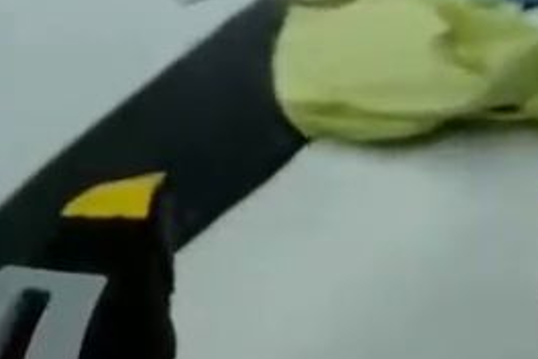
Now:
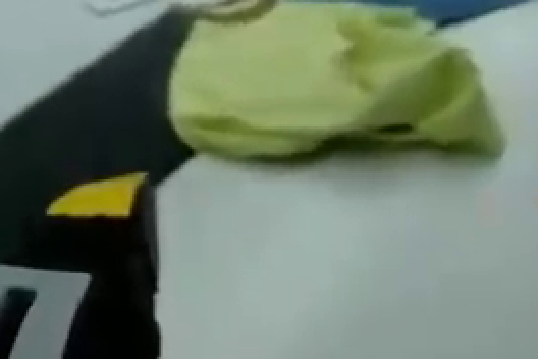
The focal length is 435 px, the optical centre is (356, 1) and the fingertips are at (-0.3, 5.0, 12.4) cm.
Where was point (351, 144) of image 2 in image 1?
[467, 125]
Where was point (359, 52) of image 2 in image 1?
[458, 34]
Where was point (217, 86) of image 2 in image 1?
[322, 71]
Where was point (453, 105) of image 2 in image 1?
out of view
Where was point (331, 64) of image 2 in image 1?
[431, 47]
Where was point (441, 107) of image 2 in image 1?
out of view
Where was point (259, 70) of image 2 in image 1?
[362, 54]
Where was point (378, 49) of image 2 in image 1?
[478, 32]
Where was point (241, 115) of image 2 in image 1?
[353, 99]
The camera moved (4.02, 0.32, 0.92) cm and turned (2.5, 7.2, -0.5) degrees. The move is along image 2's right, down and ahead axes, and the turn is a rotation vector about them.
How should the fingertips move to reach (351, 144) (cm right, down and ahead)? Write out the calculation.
Same point in image 1: (467, 125)
Lens distortion: too large to triangulate
Depth ~ 29.8 cm
Right of the camera ~ -0.4 cm
Down from the camera ~ 10.2 cm
Offset = (right, down, depth) - fingertips = (-0.4, 10.2, 29.8) - (-0.3, 5.0, 12.4) = (-0.1, 5.2, 17.4) cm
Between the fingers? no
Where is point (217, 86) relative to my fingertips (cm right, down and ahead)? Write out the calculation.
Same point in image 1: (322, 71)
Lens distortion: too large to triangulate
Depth ~ 32.6 cm
Right of the camera ~ -11.0 cm
Down from the camera ~ 6.7 cm
Offset = (right, down, depth) - fingertips = (-11.0, 6.7, 32.6) - (-0.3, 5.0, 12.4) = (-10.7, 1.7, 20.2) cm
Between the fingers? no
